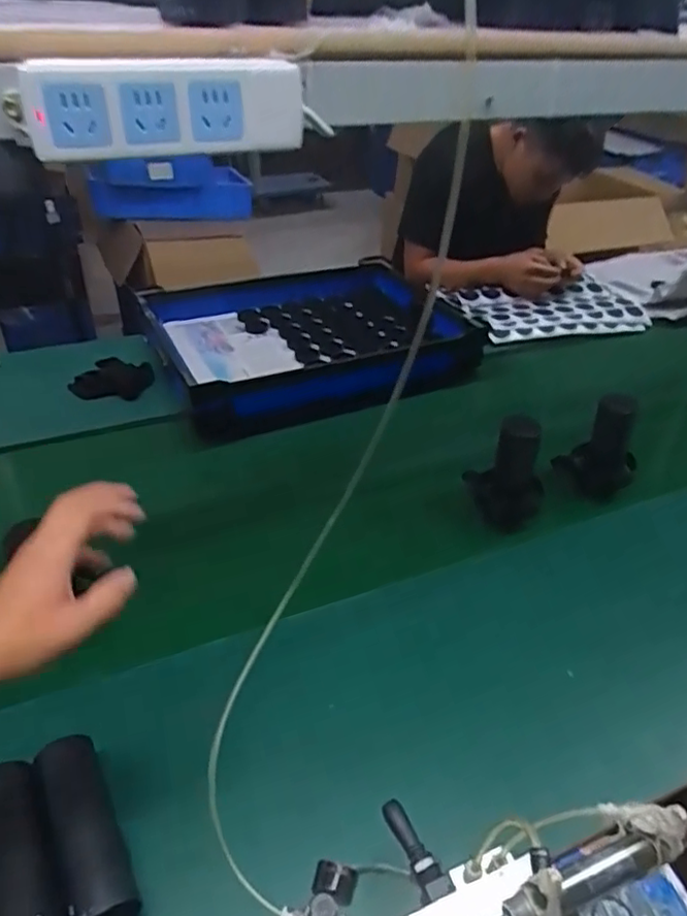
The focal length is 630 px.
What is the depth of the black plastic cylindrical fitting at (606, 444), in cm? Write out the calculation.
Edge pixels: (637, 404), (572, 485)
True span ~ 16.1 cm
Span in the image = sqrt((637 - 572)**2 + (485 - 404)**2) = 104 px
Depth = focal length * true span / span in the image = 630 * 16.1 / 104 = 97.5 cm
